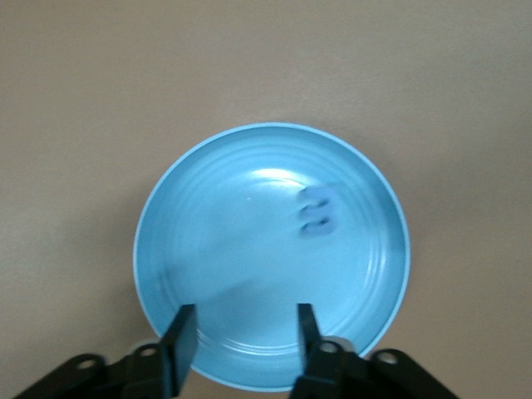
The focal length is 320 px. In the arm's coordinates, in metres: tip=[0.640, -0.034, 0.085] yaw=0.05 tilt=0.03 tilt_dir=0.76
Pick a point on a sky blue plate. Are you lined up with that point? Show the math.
Sky blue plate: pixel (224, 249)
Spot straight below the gripper: (250, 267)
Gap right in the picture ≈ -0.019 m
Gap up in the picture ≈ 0.015 m
Picture right, in the arm's axes = (cos(yaw), sin(yaw)) = (cos(0.05), sin(0.05)) = (0.999, 0.050)
Picture up, in the arm's axes = (-sin(yaw), cos(yaw)) = (-0.050, 0.999)
Move = gap right × picture right + gap up × picture up = -0.019 × (0.999, 0.050) + 0.015 × (-0.050, 0.999) = (-0.020, 0.014) m
Goal = tip + move = (0.640, -0.034) + (-0.020, 0.014) = (0.620, -0.020) m
Length of the move = √((-0.020)² + 0.014²) = 0.024 m
Lined up (within 0.02 m)? 0.024 ≥ 0.02, so no
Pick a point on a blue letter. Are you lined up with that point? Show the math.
Blue letter: pixel (317, 211)
Spot straight below the gripper: (250, 267)
Gap right in the picture ≈ 0.050 m
Gap up in the picture ≈ 0.043 m
Picture right, in the arm's axes = (cos(yaw), sin(yaw)) = (cos(0.05), sin(0.05)) = (0.999, 0.050)
Picture up, in the arm's axes = (-sin(yaw), cos(yaw)) = (-0.050, 0.999)
Move = gap right × picture right + gap up × picture up = 0.050 × (0.999, 0.050) + 0.043 × (-0.050, 0.999) = (0.048, 0.045) m
Goal = tip + move = (0.640, -0.034) + (0.048, 0.045) = (0.688, 0.011) m
Length of the move = √(0.048² + 0.045²) = 0.066 m
Lined up (within 0.02 m)? 0.066 ≥ 0.02, so no
